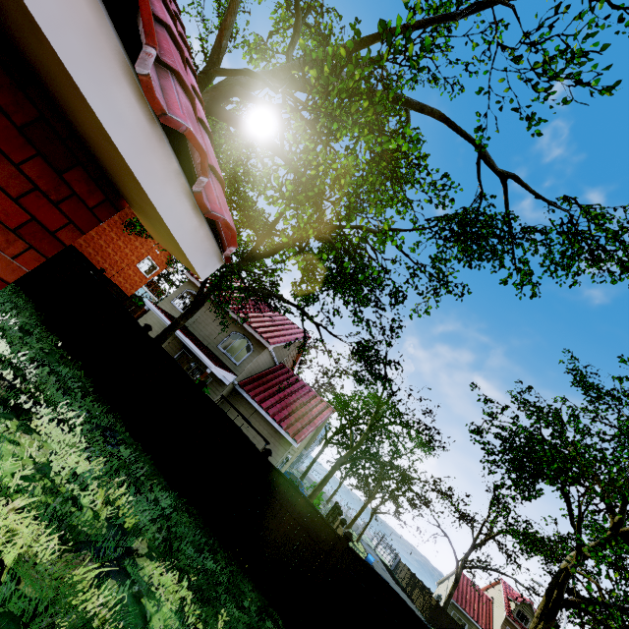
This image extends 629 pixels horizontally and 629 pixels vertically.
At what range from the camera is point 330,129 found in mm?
9625

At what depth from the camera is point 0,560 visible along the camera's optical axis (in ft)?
12.0

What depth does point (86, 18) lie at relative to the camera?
101 centimetres

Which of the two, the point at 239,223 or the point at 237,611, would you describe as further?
the point at 239,223

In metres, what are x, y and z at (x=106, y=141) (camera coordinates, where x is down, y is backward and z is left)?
(-0.74, -1.34, 0.89)

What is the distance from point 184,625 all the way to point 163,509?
313 cm

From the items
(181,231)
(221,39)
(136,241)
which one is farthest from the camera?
(136,241)

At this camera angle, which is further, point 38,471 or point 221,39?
point 221,39

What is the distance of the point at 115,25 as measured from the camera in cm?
151

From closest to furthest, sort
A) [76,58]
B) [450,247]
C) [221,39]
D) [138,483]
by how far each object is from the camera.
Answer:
[76,58], [138,483], [221,39], [450,247]

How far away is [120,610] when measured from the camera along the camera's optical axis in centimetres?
434

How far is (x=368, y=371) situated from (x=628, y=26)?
13.8 metres

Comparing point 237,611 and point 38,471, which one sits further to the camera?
point 237,611

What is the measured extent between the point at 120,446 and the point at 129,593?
174 inches

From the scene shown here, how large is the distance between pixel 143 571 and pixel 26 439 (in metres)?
3.12

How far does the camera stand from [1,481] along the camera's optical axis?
4227 millimetres

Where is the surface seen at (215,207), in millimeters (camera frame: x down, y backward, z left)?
(-637, -1878, 590)

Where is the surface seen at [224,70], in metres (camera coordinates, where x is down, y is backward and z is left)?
(-8.10, -10.43, 2.98)

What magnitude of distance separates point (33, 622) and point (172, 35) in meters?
5.56

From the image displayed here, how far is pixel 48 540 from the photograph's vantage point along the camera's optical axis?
4094 mm

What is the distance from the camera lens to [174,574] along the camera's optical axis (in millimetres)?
5930

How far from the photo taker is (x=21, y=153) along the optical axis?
61.4 inches

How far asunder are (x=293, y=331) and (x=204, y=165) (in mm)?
21682
